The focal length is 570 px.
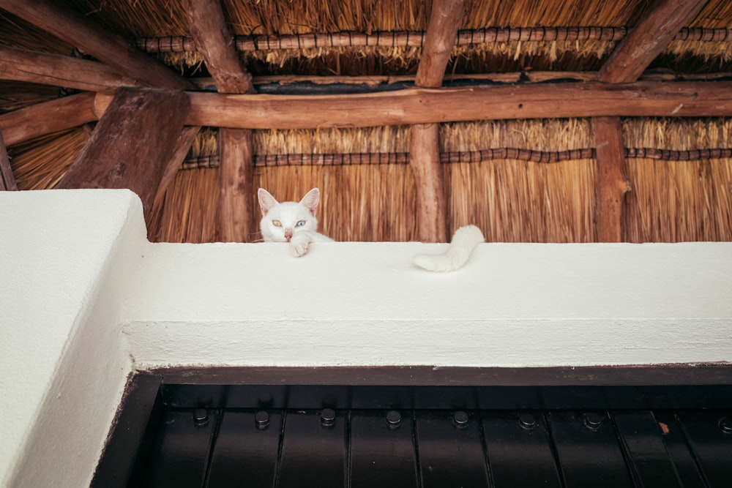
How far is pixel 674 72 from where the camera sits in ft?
7.18

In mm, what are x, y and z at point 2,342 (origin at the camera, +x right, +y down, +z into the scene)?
(-539, 146, 848)

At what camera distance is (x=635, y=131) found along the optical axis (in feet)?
7.34

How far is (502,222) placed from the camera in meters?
2.23

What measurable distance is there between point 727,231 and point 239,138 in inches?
75.4

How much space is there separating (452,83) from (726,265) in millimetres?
1263

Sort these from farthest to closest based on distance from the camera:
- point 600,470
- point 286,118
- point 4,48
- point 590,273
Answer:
point 286,118
point 4,48
point 590,273
point 600,470

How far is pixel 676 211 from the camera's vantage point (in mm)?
2213

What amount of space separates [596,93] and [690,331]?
1300mm

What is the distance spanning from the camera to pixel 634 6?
1803 mm

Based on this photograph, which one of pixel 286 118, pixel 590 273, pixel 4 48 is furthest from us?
pixel 286 118

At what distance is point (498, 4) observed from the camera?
71.0 inches

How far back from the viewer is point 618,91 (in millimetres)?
2105

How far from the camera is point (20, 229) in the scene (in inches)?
41.2

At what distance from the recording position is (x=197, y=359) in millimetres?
1048

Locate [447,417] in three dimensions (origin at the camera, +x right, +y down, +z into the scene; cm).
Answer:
(15, 31, 103)

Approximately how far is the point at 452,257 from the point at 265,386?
0.45 metres

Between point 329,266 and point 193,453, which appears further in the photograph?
point 329,266

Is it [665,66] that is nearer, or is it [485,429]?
[485,429]

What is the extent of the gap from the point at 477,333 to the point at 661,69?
1694mm

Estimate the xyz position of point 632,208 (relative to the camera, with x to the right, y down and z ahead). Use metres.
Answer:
(1.04, -0.14, 2.22)

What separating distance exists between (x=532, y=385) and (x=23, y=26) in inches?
75.8
